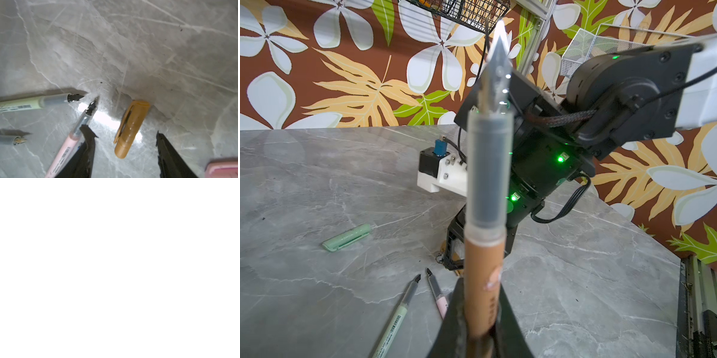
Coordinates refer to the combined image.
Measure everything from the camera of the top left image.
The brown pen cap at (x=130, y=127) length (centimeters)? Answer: 5.8 centimeters
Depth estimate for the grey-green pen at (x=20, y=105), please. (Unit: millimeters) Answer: 117 millimeters
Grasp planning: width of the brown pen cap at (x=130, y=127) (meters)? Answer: 0.018 meters
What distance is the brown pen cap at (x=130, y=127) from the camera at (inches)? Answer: 4.1 inches
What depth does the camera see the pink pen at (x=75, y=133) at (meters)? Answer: 0.117 meters
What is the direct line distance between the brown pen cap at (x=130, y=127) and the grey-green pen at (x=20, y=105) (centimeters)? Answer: 11.4 centimeters
